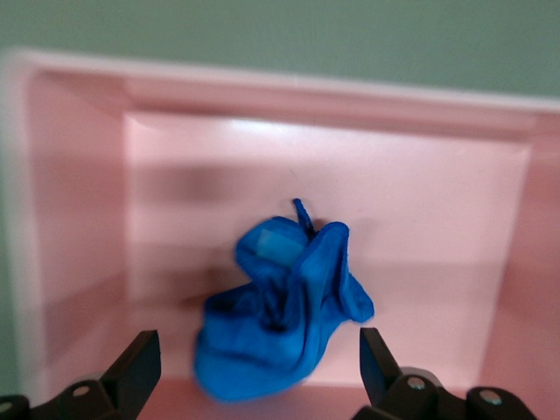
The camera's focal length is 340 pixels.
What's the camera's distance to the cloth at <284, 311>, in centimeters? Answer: 23.7 centimeters.
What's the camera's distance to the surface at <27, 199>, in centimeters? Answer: 16.0 centimeters.
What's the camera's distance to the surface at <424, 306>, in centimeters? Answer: 27.0 centimeters.
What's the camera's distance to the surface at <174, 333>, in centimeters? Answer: 27.2 centimeters.
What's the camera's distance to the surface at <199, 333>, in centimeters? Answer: 26.6 centimeters.
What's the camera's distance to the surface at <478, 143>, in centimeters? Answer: 24.4 centimeters.
